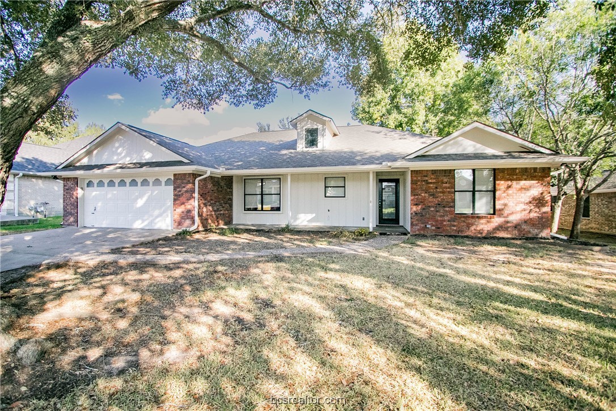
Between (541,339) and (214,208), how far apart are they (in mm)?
11355

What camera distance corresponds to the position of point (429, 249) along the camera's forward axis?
25.9ft

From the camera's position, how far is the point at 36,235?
32.4ft

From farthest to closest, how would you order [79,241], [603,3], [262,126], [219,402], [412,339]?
[262,126] → [79,241] → [603,3] → [412,339] → [219,402]

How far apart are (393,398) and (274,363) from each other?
3.58 ft

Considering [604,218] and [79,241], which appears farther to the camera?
[604,218]

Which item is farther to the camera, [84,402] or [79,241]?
[79,241]

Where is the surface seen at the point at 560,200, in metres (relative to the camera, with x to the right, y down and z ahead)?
(12.60, -0.24, 13.95)

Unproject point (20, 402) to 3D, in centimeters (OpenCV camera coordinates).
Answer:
(-224, 153, 218)

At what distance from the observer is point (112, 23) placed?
162 inches

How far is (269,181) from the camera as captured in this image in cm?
1292

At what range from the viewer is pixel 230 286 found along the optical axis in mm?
4809

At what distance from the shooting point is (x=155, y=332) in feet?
10.8

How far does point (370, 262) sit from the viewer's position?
646 cm

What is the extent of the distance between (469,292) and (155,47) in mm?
9391

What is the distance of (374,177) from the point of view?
11.6m

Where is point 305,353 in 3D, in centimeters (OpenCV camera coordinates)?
(-3, 149, 282)

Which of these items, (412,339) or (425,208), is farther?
(425,208)

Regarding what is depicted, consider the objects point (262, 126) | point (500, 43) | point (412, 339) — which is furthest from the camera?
point (262, 126)

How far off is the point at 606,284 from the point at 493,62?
12.0 metres

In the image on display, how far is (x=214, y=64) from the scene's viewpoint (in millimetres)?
9391

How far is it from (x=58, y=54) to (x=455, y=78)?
2350cm

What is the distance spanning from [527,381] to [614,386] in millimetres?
688
